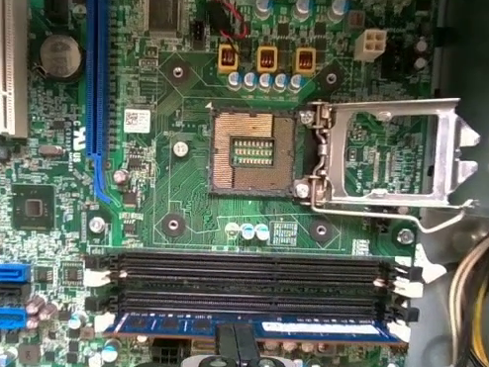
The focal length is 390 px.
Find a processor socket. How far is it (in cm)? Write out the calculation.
Position in the image: (254, 150)
Edges: (250, 194), (254, 112)
Size in pixels = √((254 − 250)² + (194 − 112)²) = 82 px
Physical size ≈ 4.0 cm
Distance = focal length × physical size / size in pixels = 390 × 4.0 / 82 = 19.0 cm
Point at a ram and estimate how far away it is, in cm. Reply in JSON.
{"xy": [324, 327], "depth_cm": 18.5}
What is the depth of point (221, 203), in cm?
19.7
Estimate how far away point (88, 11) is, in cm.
18.0
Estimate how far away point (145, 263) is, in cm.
19.5
